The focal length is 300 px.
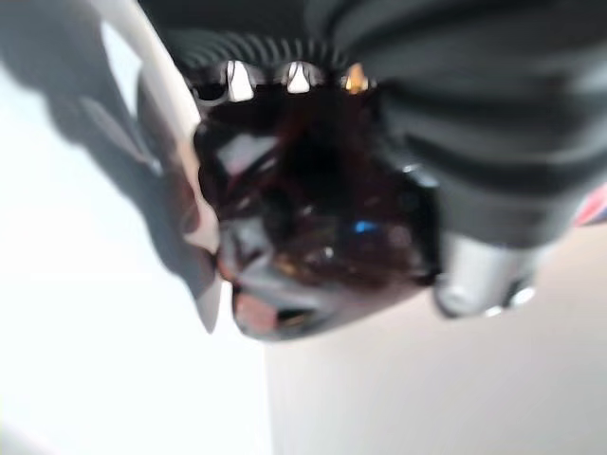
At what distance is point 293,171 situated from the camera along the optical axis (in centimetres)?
8.8

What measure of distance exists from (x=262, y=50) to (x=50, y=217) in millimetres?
61

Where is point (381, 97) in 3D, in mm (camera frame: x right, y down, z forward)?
(15, -31, 64)

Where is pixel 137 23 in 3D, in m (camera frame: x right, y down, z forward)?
(-0.063, -0.081, 0.109)

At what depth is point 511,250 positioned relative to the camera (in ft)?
0.225

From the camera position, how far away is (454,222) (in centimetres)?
7.2

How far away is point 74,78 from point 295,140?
57 millimetres

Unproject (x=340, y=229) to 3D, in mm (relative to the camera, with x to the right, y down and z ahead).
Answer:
(9, -4, 87)

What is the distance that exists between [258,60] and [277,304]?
0.073m

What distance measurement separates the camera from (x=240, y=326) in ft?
0.366

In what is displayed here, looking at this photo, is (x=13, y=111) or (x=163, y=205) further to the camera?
(x=163, y=205)

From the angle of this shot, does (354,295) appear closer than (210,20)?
No

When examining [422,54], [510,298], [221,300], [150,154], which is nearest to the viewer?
[422,54]

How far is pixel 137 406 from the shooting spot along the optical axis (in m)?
0.087

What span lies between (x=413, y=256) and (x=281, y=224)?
41mm

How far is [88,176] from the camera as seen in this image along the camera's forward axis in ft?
0.245

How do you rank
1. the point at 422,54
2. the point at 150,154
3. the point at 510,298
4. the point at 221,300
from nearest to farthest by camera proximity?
the point at 422,54
the point at 510,298
the point at 150,154
the point at 221,300

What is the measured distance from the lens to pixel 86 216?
7.2 cm

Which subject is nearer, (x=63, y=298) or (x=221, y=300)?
(x=63, y=298)

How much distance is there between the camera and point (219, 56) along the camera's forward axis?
78 mm

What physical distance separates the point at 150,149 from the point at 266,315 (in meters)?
0.071

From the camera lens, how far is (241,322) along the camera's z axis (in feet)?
0.358

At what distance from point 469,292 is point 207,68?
9.9cm
